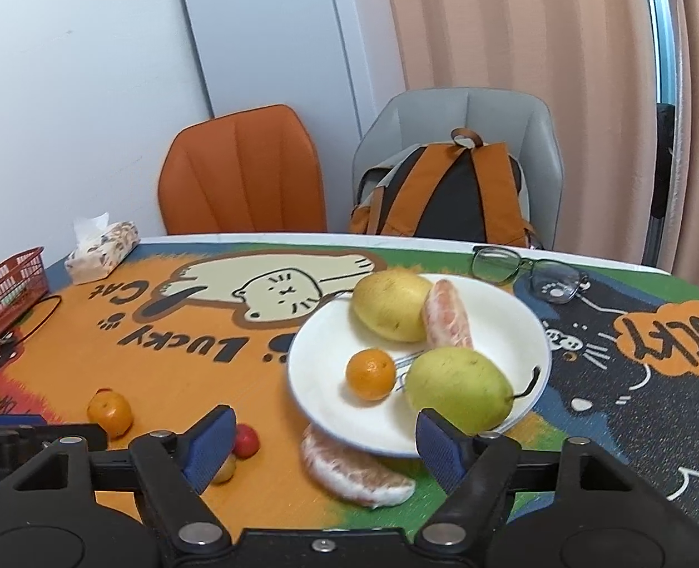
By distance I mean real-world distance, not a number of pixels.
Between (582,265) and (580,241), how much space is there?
1188 mm

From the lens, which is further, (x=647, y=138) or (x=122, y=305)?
(x=647, y=138)

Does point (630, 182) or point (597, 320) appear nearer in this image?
point (597, 320)

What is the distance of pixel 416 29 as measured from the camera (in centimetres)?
129.4

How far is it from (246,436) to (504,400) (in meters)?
0.184

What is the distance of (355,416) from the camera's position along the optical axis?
11.78 inches

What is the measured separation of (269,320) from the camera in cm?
44.5

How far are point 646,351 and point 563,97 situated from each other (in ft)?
4.103

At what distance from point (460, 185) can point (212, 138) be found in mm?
760

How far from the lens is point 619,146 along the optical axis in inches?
47.48

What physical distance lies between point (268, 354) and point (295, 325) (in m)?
0.048

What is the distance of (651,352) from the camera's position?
30.6 cm

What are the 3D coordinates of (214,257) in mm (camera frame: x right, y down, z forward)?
(-205, -42, 613)

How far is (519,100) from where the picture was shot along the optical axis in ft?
2.436

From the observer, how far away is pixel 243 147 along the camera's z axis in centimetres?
113.3

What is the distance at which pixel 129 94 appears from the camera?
950 mm

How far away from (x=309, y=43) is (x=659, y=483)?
3.881ft

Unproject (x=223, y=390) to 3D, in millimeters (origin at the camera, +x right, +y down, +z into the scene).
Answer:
(-114, 96, 358)

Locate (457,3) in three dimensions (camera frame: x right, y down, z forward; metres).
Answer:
(0.392, -0.988, 1.175)

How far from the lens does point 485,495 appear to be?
0.066 metres

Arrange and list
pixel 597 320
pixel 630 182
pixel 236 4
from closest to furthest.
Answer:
pixel 597 320, pixel 236 4, pixel 630 182

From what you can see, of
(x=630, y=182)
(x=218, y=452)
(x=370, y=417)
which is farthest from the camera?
(x=630, y=182)

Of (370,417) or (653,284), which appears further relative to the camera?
(653,284)
